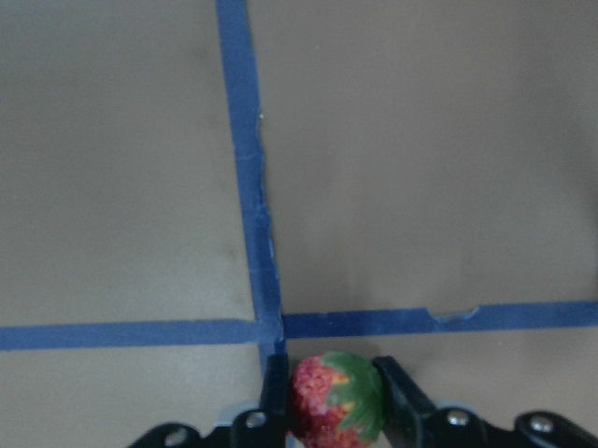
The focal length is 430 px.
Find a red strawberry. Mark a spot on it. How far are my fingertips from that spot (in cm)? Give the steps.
Where the fingertips would meet: at (333, 382), depth ≈ 16.0 cm
Red strawberry: at (334, 396), depth ≈ 12.4 cm
Forward = object depth - fingertip depth = 12.4 - 16.0 = -3.6 cm
Right of the fingertips ≈ -0.2 cm
Down from the fingertips ≈ -0.9 cm
Straight-line distance = √(forward² + right² + down²) = √((-3.6)² + (-0.2)² + (-0.9)²) = 3.7 cm
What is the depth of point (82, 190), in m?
0.143
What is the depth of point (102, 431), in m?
0.171
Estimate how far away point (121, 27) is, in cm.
12.8
